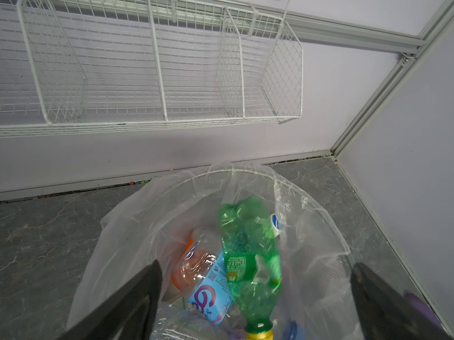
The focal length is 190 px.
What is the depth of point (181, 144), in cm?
52.5
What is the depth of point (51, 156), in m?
0.424
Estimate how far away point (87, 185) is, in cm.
48.5
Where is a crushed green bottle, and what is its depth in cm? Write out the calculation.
Pixel: (251, 249)
Edges: (226, 273), (279, 265)
Size in the image = √((279 − 226)² + (273 − 265)²) = 54 px
Real size ≈ 6.6 cm
Distance = focal length × real size / size in the image = 190 × 6.6 / 54 = 23.2 cm
